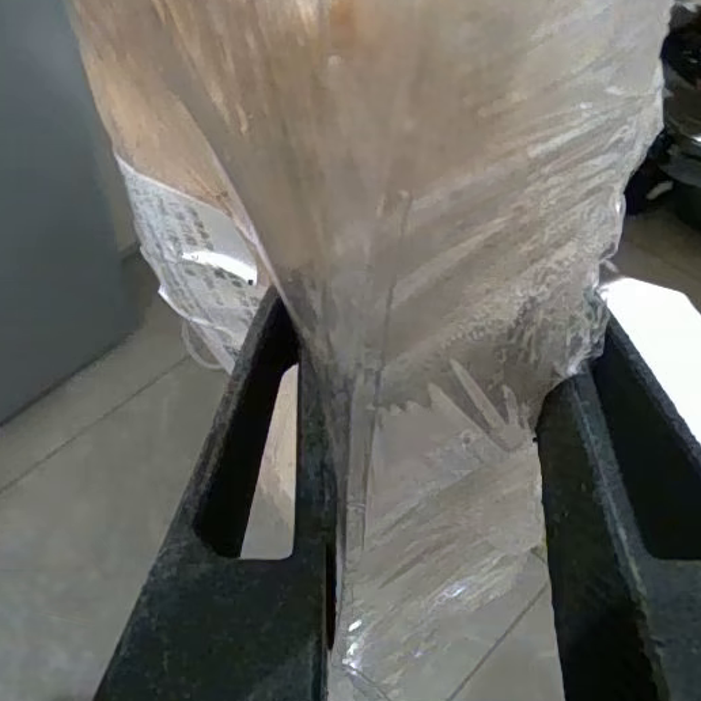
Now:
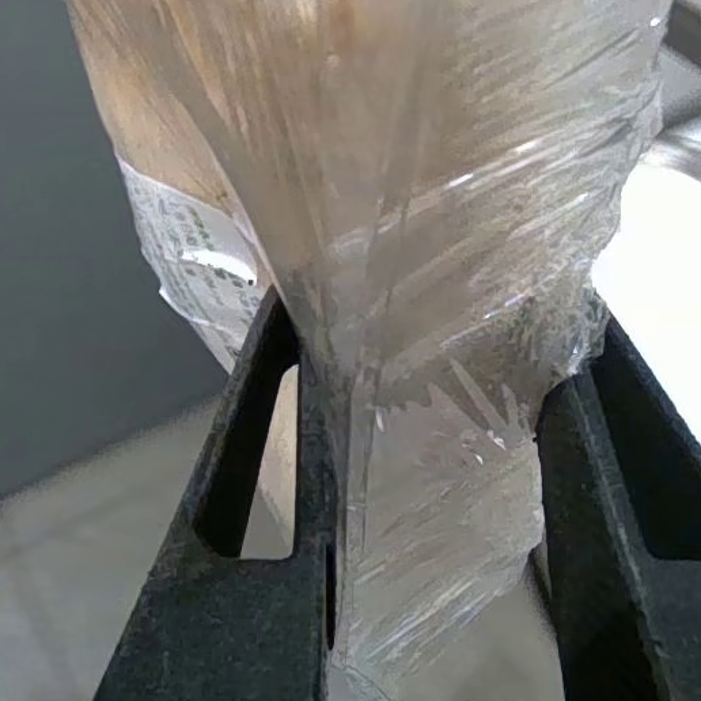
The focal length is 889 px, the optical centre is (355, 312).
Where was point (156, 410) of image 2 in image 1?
[3, 410]
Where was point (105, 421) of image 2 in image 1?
out of view
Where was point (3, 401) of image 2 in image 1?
out of view
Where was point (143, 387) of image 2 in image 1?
out of view
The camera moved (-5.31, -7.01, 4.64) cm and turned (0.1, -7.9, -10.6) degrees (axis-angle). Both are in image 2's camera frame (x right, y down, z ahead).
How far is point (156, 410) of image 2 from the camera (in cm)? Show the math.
In image 1: (3, 410)
Lens distortion: small
Without the rotation = (3, 410) rotated by (-0.1, 7.9, 10.6) degrees = (126, 355)
Disparity in y = 355 − 410 = -55 px
Pixels from centre = 355 − 312 = 43 px
Depth = (focal length × move down − pixels from centre × move ahead) ÷ disparity = (889 × (-7.01) − 43 × 4.64) ÷ (-55) = (-6231.89 − 199.52) ÷ (-55) = -6431.41 ÷ (-55) = 116.9 cm
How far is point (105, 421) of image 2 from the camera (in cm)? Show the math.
In image 1: out of view, so can't triangulate
Estimated depth ≈ 111.0 cm
